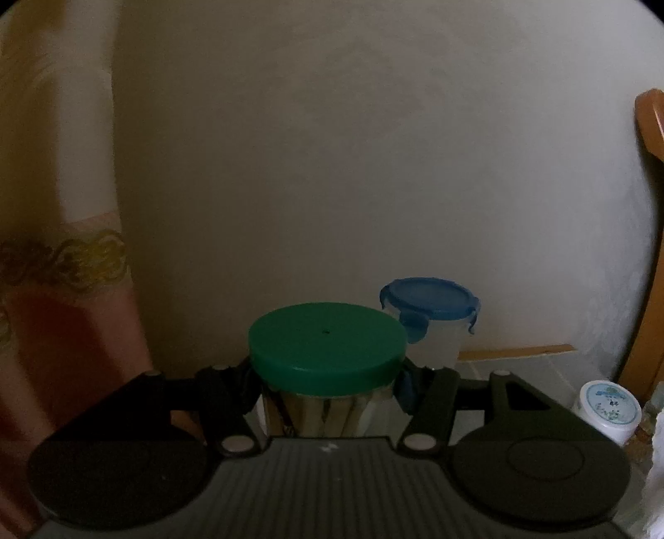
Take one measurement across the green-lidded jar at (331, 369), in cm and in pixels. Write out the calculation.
Actual span ≈ 5.2 cm
Opposite edges: (254, 369), (399, 369)
Span in the image = 399 − 254 = 145 px
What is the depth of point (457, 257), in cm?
39.5
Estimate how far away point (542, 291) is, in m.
0.405
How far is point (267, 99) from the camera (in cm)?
33.7
